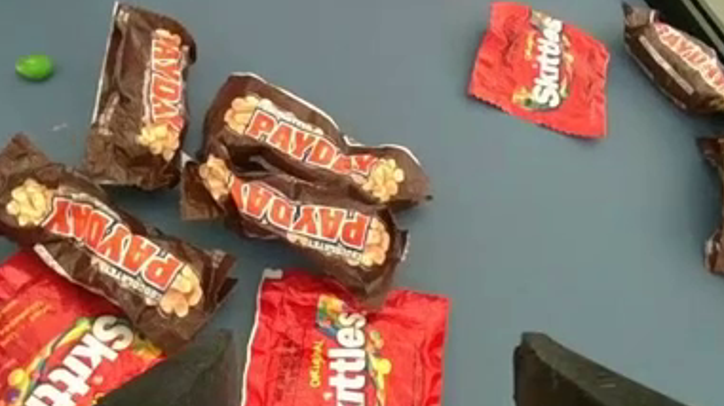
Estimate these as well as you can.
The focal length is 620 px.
For the fingers to line up with the brown PayDay bars, the hand should shift 23 mm left.
The fingertips would draw level with the brown PayDay bars after a forward move of 130 mm.
